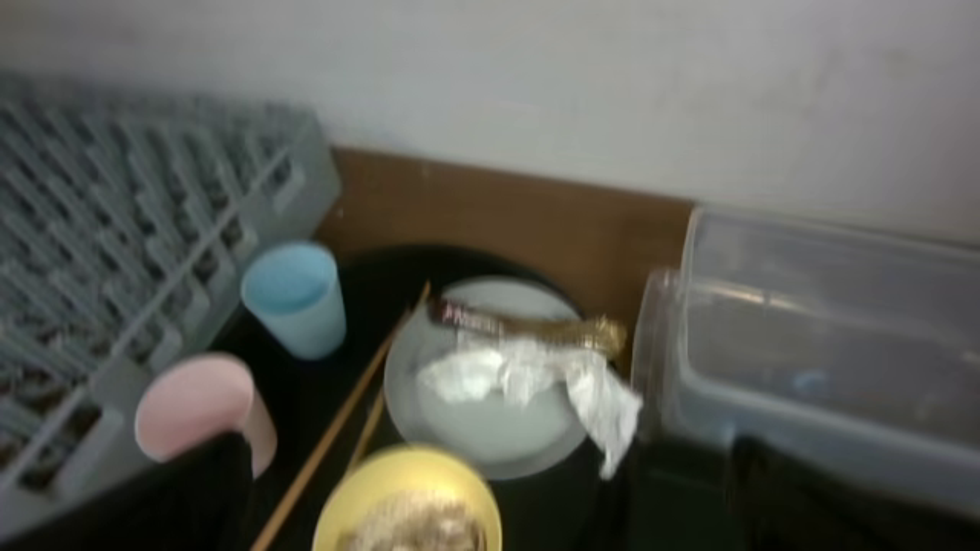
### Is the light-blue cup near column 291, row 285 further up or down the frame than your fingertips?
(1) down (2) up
2

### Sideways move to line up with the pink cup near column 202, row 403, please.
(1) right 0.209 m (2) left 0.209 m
2

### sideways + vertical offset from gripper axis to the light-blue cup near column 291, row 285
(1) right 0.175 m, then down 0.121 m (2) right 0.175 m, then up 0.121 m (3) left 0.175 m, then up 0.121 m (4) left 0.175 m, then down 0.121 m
4

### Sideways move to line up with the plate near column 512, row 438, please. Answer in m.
Right 0.020 m

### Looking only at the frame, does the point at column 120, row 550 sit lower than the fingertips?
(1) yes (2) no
1

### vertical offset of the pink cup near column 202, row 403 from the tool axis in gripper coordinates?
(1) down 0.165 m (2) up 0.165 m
1

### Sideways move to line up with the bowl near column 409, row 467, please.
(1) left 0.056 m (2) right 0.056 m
1

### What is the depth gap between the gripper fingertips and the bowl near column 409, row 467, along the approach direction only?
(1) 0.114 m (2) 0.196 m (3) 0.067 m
2

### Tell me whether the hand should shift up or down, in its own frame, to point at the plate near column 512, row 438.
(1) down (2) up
1

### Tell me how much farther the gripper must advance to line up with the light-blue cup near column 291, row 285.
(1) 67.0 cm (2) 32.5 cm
2

